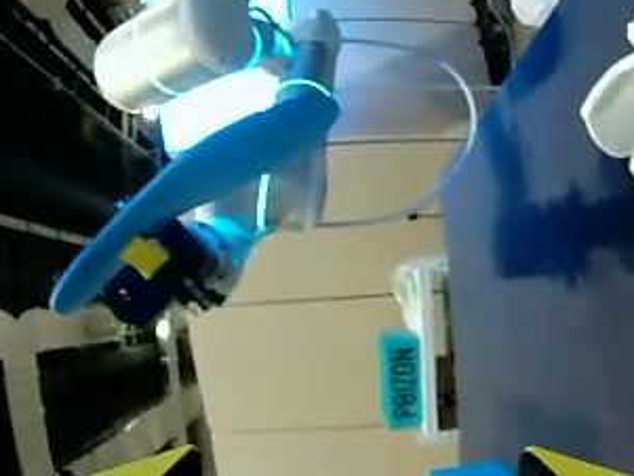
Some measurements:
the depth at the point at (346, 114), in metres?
2.32 m
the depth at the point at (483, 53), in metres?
2.35 m
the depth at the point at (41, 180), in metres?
4.75 m
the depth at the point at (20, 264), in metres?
4.47 m
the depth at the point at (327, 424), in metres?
2.42 m
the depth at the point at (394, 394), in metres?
1.82 m
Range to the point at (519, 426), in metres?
0.62 m
